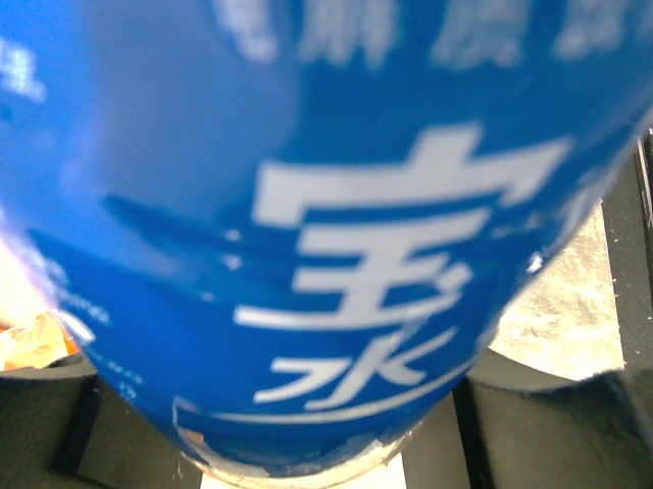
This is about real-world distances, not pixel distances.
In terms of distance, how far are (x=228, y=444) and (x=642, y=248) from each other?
0.996ft

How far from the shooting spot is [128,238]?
4.4cm

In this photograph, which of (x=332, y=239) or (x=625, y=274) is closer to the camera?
(x=332, y=239)

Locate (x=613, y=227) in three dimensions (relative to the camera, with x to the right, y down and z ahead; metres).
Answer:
(0.198, -0.013, 0.272)

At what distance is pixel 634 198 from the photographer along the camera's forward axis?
27.1 centimetres

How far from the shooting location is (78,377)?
62 millimetres

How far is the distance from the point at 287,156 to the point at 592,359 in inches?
11.65

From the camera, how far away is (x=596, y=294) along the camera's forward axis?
0.27m

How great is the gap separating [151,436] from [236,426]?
0.116 feet

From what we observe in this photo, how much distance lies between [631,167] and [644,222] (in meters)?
0.04

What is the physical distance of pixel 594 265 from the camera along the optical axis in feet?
0.89

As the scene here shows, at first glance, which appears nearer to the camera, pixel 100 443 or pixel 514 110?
pixel 514 110

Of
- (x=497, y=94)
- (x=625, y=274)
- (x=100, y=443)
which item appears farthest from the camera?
(x=625, y=274)

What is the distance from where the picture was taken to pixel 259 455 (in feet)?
0.23

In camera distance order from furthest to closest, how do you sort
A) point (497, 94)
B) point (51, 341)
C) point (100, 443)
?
point (51, 341) → point (100, 443) → point (497, 94)

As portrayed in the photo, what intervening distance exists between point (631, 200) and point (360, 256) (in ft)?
1.01

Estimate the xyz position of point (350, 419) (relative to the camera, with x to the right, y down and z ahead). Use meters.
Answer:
(0.004, 0.027, 0.063)

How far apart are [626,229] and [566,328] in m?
0.08

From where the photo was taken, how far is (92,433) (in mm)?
65

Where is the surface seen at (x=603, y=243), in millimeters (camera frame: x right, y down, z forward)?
(191, -2, 271)

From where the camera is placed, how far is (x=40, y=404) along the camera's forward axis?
0.178 feet

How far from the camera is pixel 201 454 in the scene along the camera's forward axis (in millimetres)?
76

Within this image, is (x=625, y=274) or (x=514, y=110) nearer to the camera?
(x=514, y=110)
